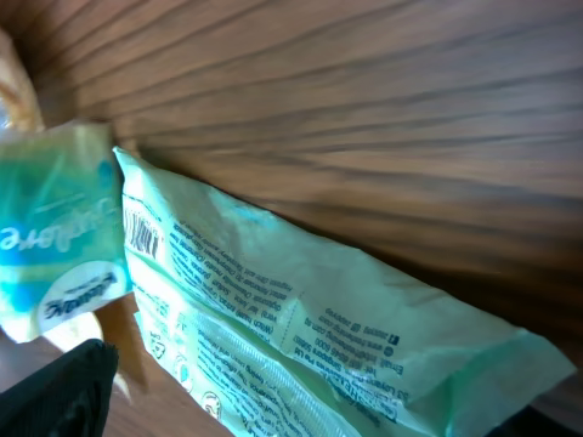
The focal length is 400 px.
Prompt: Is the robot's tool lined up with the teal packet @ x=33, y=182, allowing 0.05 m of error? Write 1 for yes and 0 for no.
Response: 0

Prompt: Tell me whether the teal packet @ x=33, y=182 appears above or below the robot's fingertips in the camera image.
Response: above

